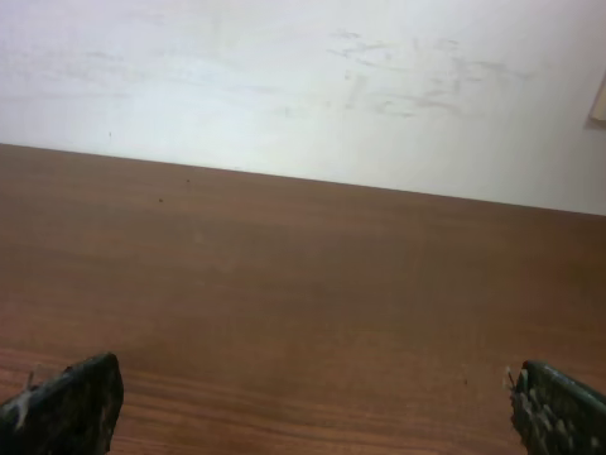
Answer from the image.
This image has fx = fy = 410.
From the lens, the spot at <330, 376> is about 12.1 in away.
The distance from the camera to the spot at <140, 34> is 21.9 in.
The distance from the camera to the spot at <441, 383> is 12.1 in.
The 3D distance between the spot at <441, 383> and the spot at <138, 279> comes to 11.0 in.
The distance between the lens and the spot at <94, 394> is 3.4 in.
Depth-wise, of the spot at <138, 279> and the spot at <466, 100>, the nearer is the spot at <138, 279>.
